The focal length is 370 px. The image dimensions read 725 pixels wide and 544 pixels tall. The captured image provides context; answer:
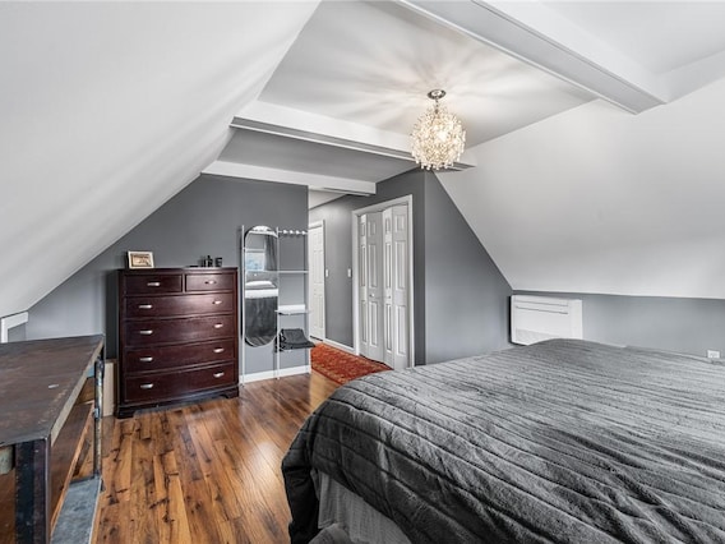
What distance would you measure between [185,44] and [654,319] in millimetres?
4328

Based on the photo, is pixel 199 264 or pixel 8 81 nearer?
pixel 8 81

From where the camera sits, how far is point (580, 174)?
10.2ft

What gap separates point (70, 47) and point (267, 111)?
7.15 ft

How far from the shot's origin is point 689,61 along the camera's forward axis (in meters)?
2.19

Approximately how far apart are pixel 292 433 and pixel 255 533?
1.09 metres

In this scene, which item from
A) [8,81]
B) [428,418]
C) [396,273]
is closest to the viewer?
[8,81]

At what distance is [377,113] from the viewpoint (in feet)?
9.51

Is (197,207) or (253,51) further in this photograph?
(197,207)

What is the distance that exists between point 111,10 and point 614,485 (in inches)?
58.8

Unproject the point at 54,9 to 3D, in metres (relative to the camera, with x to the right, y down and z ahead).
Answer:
(-0.48, -0.40, 0.56)

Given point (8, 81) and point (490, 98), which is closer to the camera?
point (8, 81)

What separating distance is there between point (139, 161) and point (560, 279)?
13.6ft

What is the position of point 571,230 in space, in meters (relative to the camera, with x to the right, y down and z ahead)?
(2.03, -0.40, 3.64)

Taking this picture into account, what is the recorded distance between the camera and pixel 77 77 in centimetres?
76

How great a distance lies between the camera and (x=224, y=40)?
1194 millimetres

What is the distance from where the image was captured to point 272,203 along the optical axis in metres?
4.27

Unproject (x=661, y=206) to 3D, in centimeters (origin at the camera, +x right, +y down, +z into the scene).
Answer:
(234, -51, 293)

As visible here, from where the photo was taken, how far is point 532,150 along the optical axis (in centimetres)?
323

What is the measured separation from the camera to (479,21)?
156 cm

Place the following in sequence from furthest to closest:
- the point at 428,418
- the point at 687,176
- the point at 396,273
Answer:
the point at 396,273 → the point at 687,176 → the point at 428,418

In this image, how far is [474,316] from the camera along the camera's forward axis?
4531 mm

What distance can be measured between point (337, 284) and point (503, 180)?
10.2 feet
